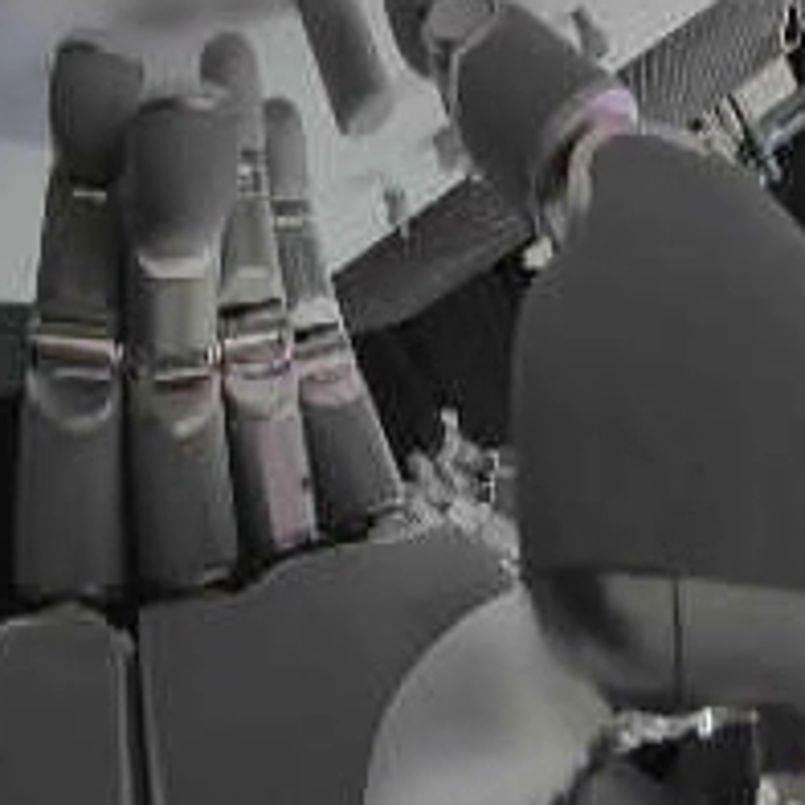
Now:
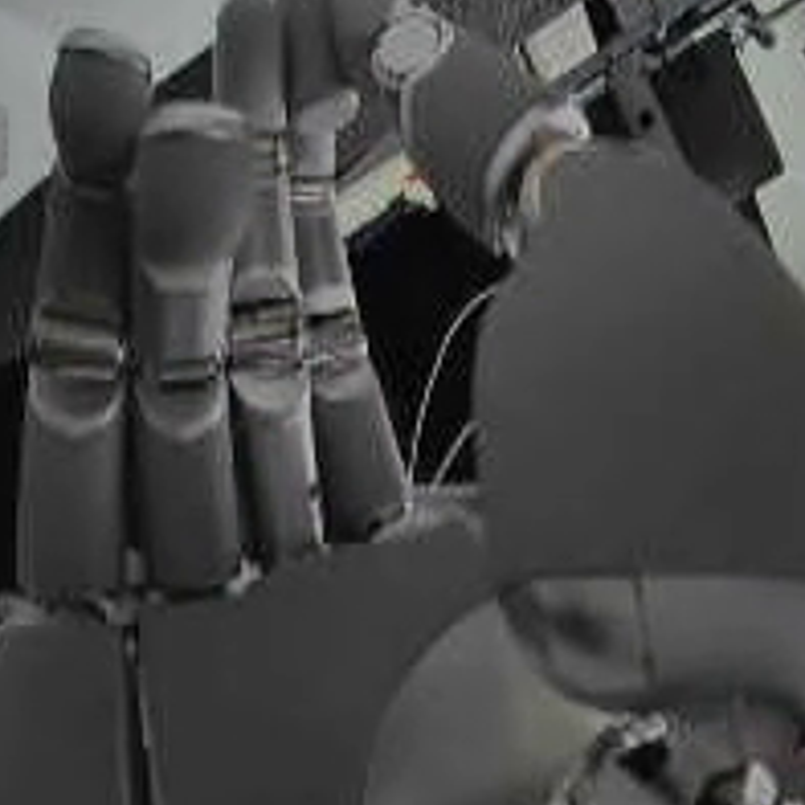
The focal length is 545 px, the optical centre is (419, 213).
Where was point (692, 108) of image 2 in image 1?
out of view
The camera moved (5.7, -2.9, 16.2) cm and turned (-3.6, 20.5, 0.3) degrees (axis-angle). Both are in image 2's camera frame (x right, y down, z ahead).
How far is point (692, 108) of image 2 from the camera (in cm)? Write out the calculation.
Same point in image 1: out of view, so can't triangulate
Depth by eye: about 114.5 cm
